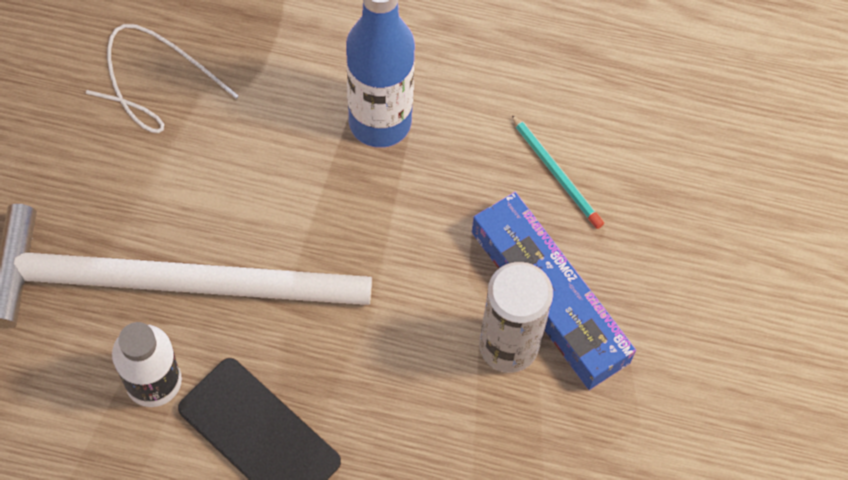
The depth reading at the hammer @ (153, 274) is 1.42 m.
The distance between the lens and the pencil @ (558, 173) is 1.49 m.
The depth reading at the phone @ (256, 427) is 1.38 m.
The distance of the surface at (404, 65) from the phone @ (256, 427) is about 0.34 m.
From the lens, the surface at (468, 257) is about 1.46 m away.
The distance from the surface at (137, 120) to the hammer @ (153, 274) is 0.17 m.
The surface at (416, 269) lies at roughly 1.46 m from the camera.
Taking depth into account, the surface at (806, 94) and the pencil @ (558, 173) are 0.26 m apart.
